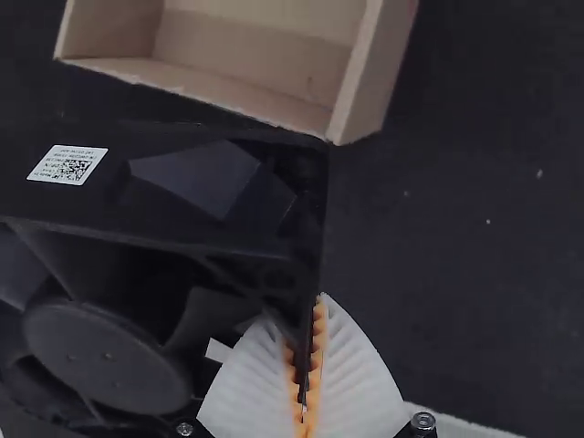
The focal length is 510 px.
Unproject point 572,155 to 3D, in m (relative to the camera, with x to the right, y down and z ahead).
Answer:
(0.155, -0.042, 0.242)

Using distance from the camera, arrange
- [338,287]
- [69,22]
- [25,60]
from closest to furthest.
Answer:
[69,22], [338,287], [25,60]

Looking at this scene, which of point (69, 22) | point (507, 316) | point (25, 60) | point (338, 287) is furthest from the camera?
point (25, 60)

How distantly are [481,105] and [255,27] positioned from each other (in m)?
0.14

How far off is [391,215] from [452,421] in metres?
0.15

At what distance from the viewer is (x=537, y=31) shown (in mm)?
232

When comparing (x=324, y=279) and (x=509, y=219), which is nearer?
(x=509, y=219)

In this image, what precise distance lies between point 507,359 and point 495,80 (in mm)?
170

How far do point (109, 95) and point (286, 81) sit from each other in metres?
0.15

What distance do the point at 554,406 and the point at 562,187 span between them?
14.9cm

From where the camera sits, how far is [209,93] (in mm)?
230

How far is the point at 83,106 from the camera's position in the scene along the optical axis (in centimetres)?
35.5

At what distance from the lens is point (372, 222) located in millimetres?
295

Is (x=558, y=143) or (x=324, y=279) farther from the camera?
(x=324, y=279)

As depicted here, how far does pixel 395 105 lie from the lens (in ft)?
0.90

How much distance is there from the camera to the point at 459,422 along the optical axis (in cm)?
30.4

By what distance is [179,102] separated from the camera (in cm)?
32.3

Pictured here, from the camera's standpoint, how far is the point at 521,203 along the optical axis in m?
0.26

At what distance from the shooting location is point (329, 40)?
27.5 centimetres

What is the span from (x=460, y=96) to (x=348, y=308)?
14.9 cm

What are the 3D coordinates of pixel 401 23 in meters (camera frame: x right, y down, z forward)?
(0.051, -0.103, 0.227)

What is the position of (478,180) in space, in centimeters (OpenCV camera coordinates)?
(10.1, -2.8, 26.7)
